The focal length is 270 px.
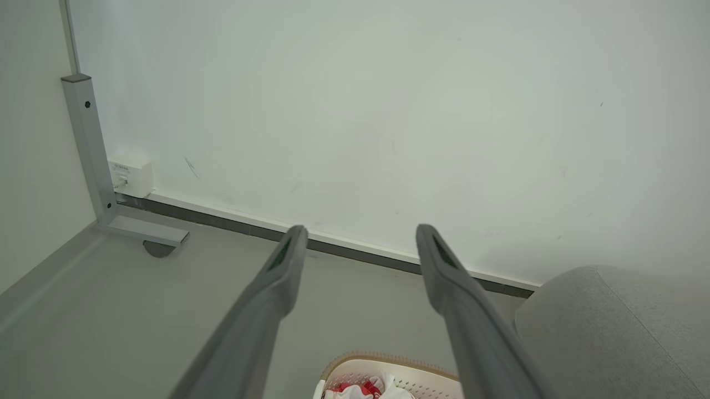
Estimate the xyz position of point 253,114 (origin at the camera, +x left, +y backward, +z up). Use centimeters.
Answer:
(23.5, -62.1, 22.2)

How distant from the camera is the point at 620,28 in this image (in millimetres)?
503

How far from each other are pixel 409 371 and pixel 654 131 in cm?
78.7

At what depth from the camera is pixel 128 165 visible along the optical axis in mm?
644

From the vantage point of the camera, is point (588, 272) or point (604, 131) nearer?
point (588, 272)

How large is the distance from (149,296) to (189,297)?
0.257 feet

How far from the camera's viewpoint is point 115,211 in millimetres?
611

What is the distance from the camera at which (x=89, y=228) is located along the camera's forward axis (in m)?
0.568

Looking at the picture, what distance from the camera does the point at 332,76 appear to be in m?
0.572

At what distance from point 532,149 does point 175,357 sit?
886 mm

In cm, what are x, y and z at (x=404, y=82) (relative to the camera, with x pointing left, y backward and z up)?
(-10.4, -57.5, 27.4)

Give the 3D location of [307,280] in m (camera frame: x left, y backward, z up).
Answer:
(0.129, -0.731, -0.190)

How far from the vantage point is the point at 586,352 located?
47.1cm

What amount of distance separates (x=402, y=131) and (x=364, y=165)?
4.85 inches

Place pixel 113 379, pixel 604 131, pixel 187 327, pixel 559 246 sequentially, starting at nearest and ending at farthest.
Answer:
pixel 113 379, pixel 187 327, pixel 604 131, pixel 559 246

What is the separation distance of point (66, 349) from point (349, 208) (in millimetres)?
635

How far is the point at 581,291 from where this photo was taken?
53.0 cm

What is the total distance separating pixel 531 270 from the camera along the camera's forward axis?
0.864 m

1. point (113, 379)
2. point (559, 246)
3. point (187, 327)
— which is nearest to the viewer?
point (113, 379)

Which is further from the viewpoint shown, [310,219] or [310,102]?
[310,219]

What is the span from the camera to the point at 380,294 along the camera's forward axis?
0.761 m

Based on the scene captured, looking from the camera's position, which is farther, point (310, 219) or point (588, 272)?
point (310, 219)

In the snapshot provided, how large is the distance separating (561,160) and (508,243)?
0.887 feet
